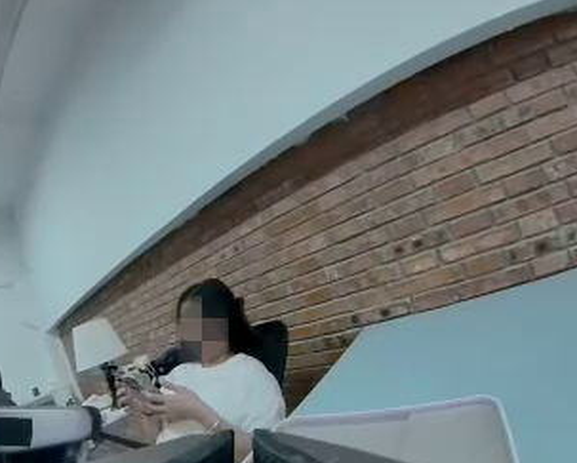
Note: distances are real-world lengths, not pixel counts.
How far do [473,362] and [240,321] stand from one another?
641 mm

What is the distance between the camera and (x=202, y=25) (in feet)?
3.53

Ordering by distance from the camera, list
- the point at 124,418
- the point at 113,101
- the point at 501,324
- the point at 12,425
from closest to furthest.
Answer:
the point at 12,425
the point at 501,324
the point at 124,418
the point at 113,101

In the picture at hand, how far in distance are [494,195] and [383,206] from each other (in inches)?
12.97

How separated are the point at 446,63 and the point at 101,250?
1888mm

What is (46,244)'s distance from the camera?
81.85 inches

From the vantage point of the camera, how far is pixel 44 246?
2107mm

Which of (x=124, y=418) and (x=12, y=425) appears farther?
(x=124, y=418)

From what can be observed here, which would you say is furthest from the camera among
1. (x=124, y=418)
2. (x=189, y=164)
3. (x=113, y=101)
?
(x=113, y=101)

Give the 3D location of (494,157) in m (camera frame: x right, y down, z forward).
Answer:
(0.591, -0.232, 0.771)

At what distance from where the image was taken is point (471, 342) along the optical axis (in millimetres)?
525

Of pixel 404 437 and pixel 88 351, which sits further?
pixel 88 351

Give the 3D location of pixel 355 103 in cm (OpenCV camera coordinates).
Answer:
(21.0, -39.9, 89.4)

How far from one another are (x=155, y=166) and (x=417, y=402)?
1.32 meters

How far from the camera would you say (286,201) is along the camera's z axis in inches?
43.24

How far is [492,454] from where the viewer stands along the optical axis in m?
0.20

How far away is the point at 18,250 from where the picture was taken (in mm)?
2636

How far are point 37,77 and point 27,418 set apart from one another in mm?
2827

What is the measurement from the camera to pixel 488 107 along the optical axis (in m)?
0.77

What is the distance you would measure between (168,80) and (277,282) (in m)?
1.01

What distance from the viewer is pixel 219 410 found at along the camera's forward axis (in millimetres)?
648

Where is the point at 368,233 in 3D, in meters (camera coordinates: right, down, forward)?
(0.264, 0.002, 0.955)

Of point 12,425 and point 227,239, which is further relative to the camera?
point 227,239
